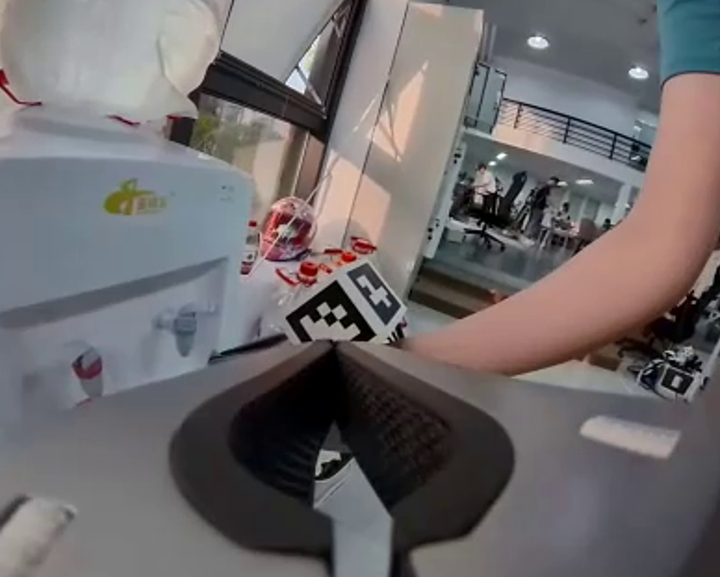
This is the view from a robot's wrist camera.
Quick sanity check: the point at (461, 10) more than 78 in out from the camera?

No.

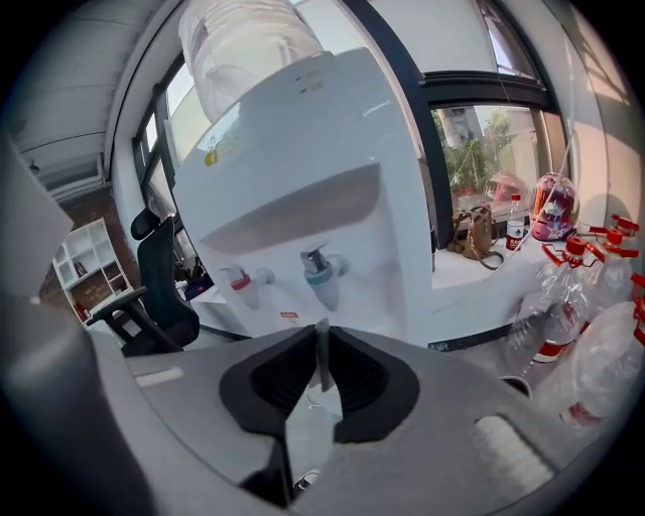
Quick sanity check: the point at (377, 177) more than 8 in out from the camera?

No.

